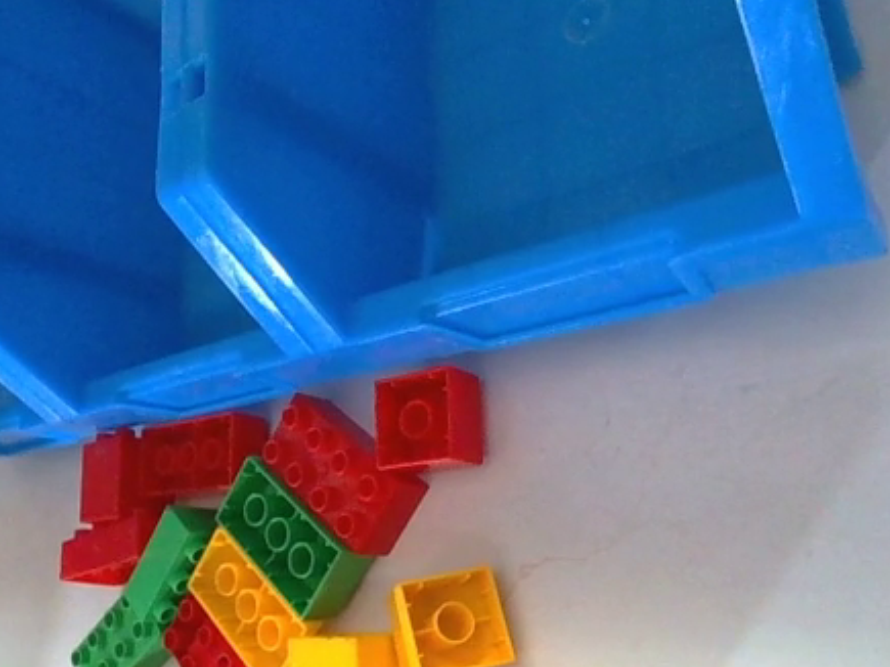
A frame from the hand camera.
Query: If the green brick near (279, 532) were pushed directly toward the centre of the photo, which way would it move in the image, right or left?
Result: Right.
Query: Suppose the red lego near (428, 410) leans over sideways onto the green brick near (279, 532). Which side of the red lego near (428, 410) should be propped, right or left, camera's view?
Result: Left.
